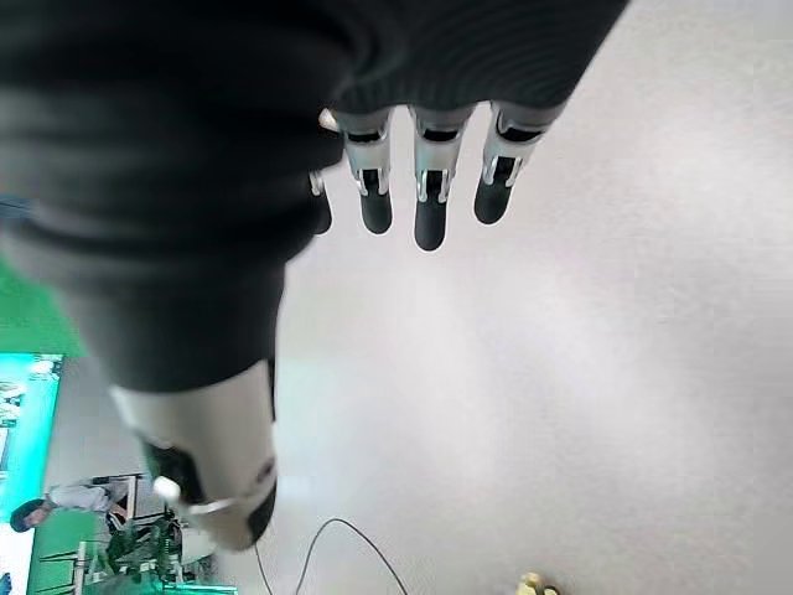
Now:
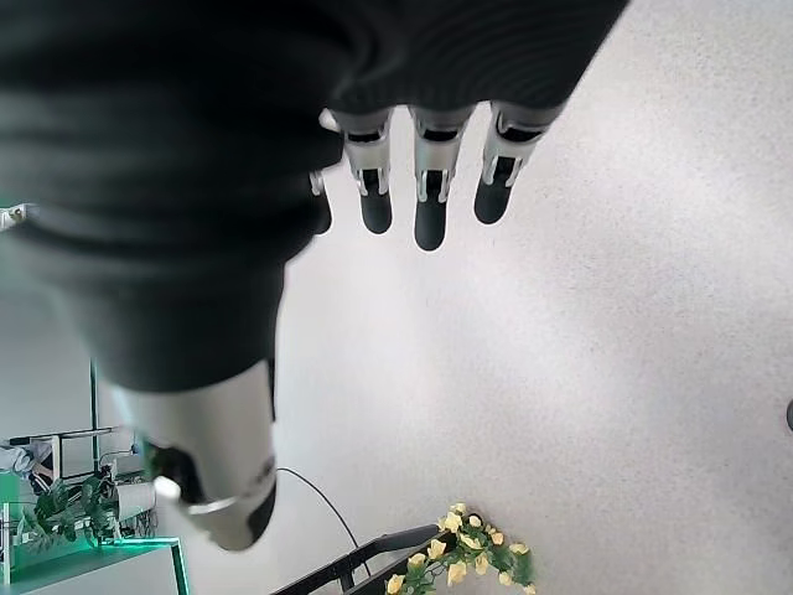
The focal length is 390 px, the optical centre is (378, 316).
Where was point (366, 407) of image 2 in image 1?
[423, 455]
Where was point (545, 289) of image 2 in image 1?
[622, 324]
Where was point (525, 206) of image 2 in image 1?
[591, 235]
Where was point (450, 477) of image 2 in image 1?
[521, 541]
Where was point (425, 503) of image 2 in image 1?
[493, 571]
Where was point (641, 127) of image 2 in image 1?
[720, 141]
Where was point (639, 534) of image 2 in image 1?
out of view
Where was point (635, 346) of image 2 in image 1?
[740, 388]
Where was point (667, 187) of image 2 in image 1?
[760, 204]
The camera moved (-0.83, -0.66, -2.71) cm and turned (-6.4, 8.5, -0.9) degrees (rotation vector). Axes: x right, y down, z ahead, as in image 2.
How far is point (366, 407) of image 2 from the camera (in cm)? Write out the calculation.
Match in image 1: (423, 455)
Lens distortion: small
With the camera's turn undone = (423, 455) rotated by (6.4, -8.5, 0.9) degrees = (363, 407)
Parallax in x = 363 - 366 = -3 px, too small to triangulate
Estimated depth ≈ 98.3 cm
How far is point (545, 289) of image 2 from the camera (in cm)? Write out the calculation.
Match in image 1: (622, 324)
Lens distortion: small
With the camera's turn undone = (622, 324) rotated by (6.4, -8.5, 0.9) degrees = (549, 284)
Parallax in y = 284 - 289 = -5 px, too small to triangulate
Estimated depth ≈ 66.6 cm
